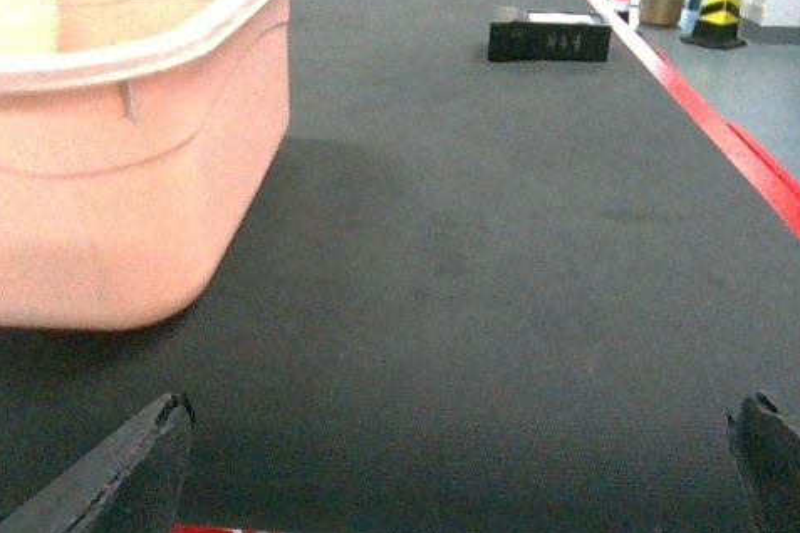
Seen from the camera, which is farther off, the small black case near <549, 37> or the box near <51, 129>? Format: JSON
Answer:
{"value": "small black case"}
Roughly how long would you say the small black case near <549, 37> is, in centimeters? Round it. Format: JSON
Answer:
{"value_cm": 14}
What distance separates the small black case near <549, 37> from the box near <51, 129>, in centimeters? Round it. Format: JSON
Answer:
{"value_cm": 65}
